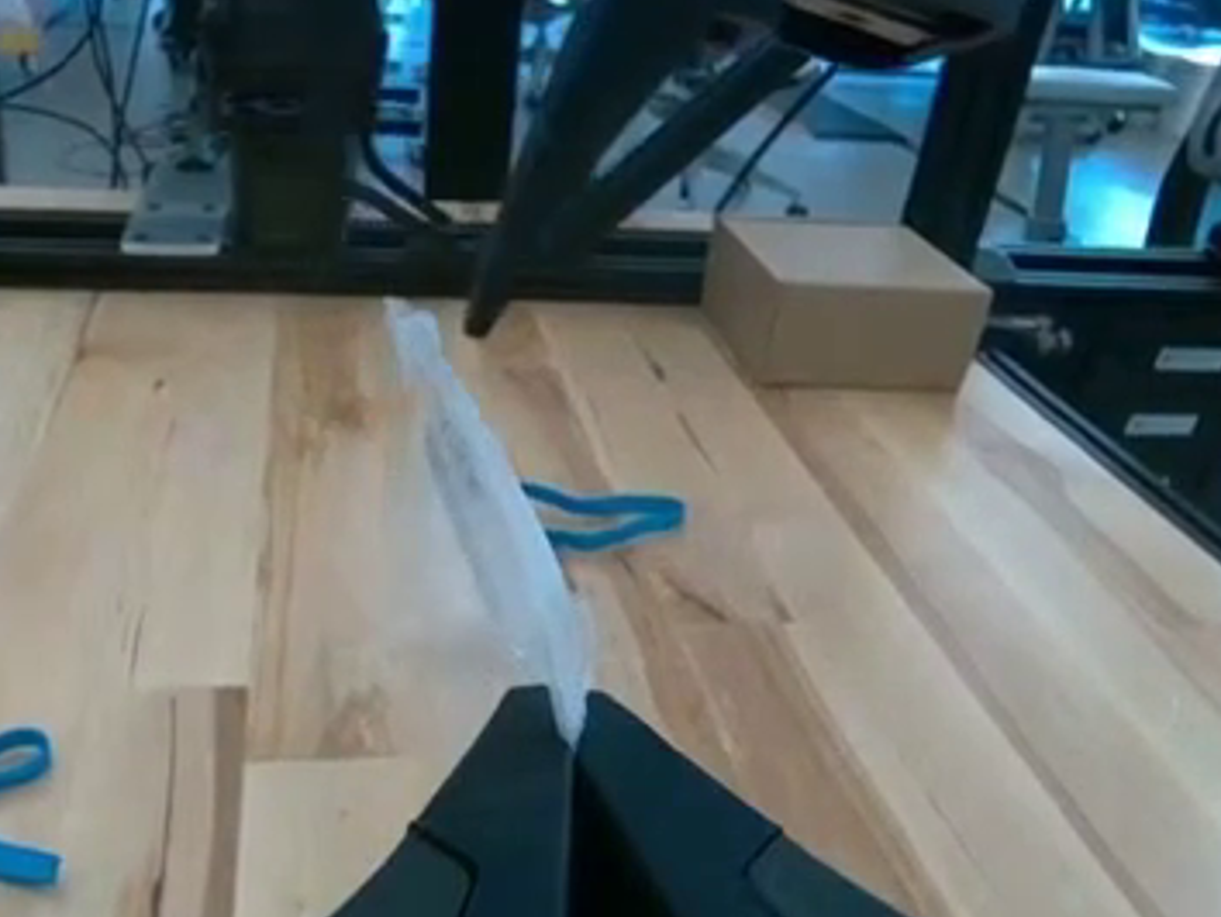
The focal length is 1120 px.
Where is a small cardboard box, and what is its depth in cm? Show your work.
Pixel: (846, 308)
Opposite edges: (704, 299), (983, 313)
Size in the image = √((983 − 704)² + (313 − 299)²) = 279 px
Physical size ≈ 13.6 cm
Distance from the camera = focal length × physical size / size in the image = 1120 × 13.6 / 279 = 54.6 cm
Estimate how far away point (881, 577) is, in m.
0.401
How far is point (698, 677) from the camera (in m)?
0.346
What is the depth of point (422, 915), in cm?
6.3
